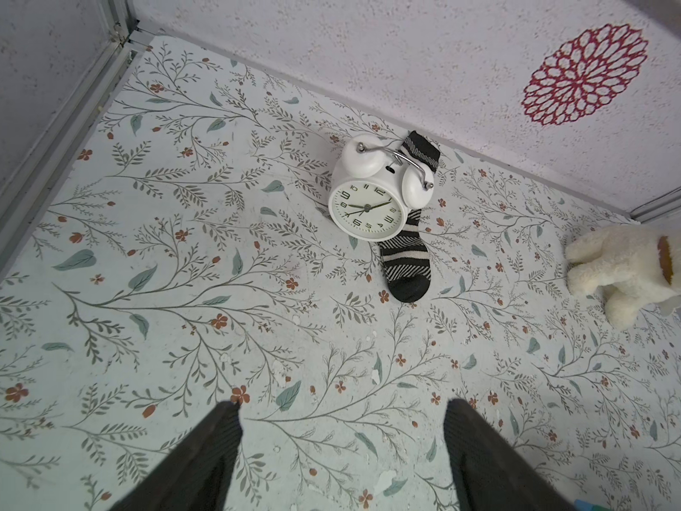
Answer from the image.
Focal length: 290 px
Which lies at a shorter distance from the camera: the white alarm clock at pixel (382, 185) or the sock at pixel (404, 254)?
the white alarm clock
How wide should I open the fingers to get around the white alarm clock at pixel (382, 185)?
10.5 cm
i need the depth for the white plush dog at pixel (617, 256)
48.9 cm
